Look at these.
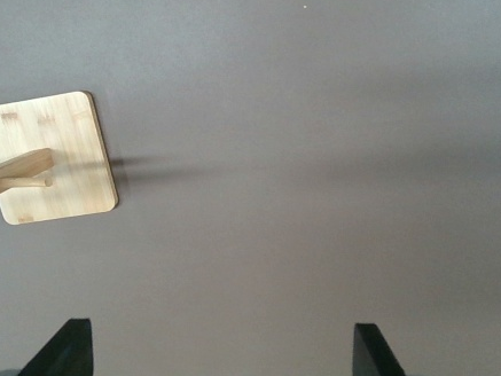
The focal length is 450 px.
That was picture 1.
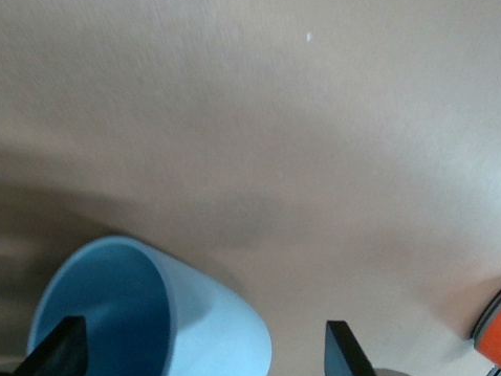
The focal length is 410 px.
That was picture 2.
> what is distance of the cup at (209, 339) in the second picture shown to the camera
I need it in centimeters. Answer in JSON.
{"value_cm": 16.2}
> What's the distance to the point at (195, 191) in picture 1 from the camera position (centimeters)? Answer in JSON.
{"value_cm": 59.1}
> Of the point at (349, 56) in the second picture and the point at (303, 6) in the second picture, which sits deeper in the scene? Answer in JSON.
{"value": "point at (349, 56) in the second picture"}
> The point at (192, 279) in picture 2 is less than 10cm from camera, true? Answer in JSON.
{"value": false}
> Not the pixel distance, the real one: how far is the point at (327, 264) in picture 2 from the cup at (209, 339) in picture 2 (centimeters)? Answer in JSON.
{"value_cm": 16.5}
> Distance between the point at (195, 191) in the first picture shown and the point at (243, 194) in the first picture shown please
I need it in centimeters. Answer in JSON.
{"value_cm": 6.4}
